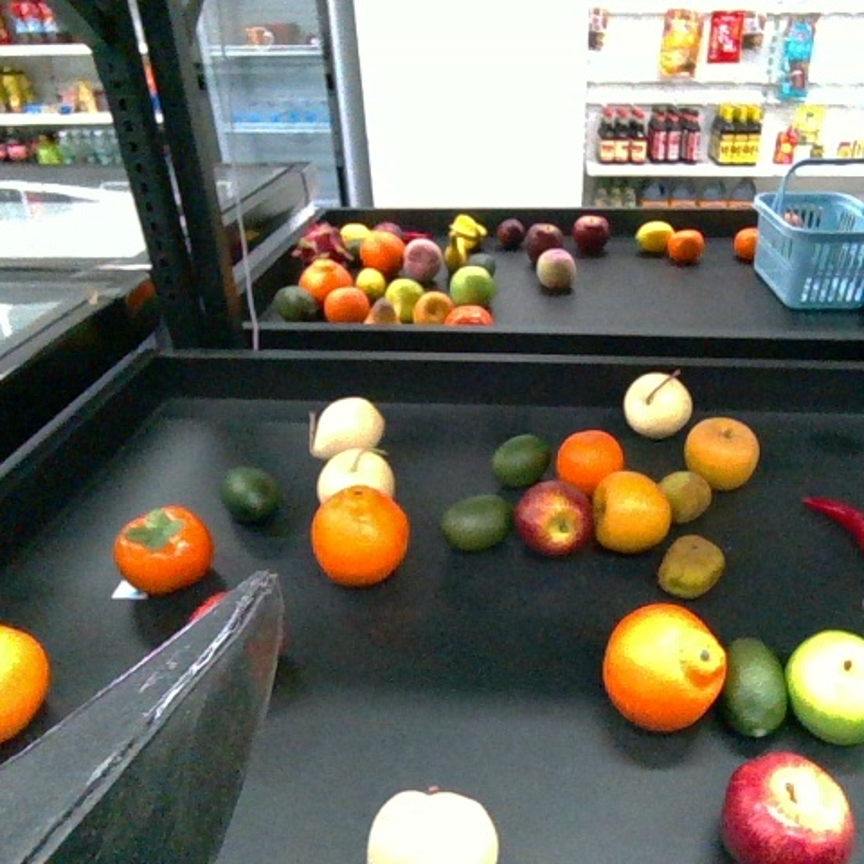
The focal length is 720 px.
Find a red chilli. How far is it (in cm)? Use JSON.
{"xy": [857, 533], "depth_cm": 77.8}
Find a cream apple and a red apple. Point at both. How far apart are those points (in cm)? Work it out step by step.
Cream apple: pixel (432, 832), depth ≈ 44.6 cm
Red apple: pixel (787, 812), depth ≈ 46.1 cm
Offset in the image plane ≈ 22.8 cm
Depth offset = 46.1 - 44.6 = 1.5 cm
Distance = √(offset in the image plane² + depth offset²) = √(22.8² + 1.5²) = 22.8 cm
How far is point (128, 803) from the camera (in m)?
0.066
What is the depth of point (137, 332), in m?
1.144
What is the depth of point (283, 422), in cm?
101.0
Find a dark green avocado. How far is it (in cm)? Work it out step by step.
Position in the image: (755, 688)
Opposite edges: (755, 638), (755, 738)
Apparent span = 738 - 638 = 100 px
Actual span ≈ 8.5 cm
Depth = focal length × actual span / apparent span = 720 × 8.5 / 100 = 61.2 cm
